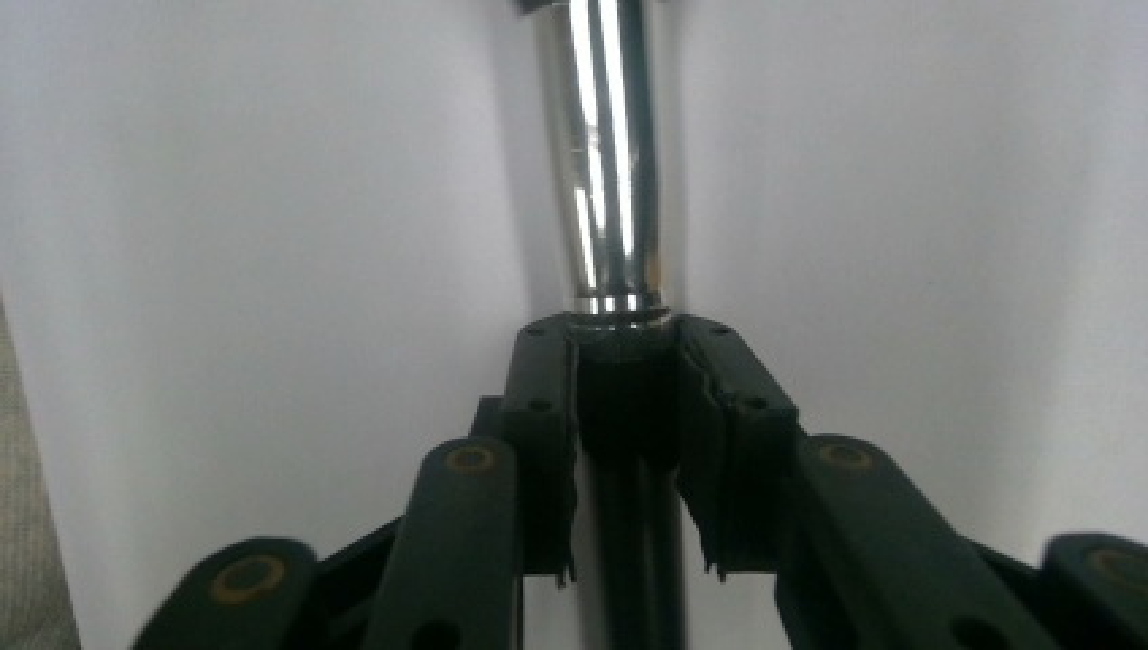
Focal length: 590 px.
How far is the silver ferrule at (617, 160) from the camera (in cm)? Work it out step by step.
True span ≈ 1.4 cm
Edges: (556, 168), (653, 157)
Apparent span = √((653 - 556)² + (168 - 157)²) = 98 px
Distance = focal length · true span / apparent span = 590 · 1.4 / 98 = 8.4 cm
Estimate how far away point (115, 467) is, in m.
0.113
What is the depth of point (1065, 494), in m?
0.111
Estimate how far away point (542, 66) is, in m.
0.083
